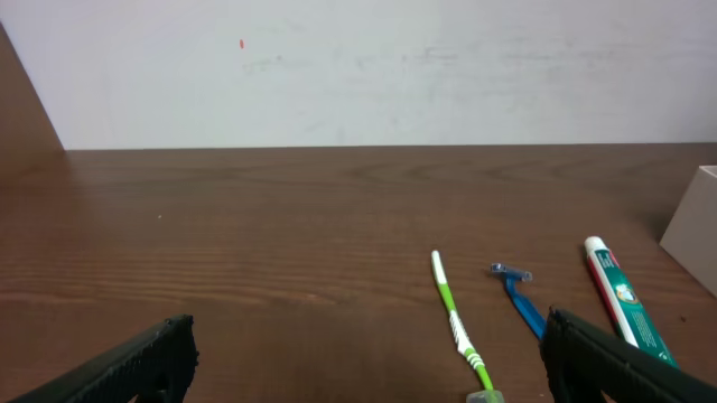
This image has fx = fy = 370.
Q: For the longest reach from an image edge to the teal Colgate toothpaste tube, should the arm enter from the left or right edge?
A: left
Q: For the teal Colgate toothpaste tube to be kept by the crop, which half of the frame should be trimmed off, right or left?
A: left
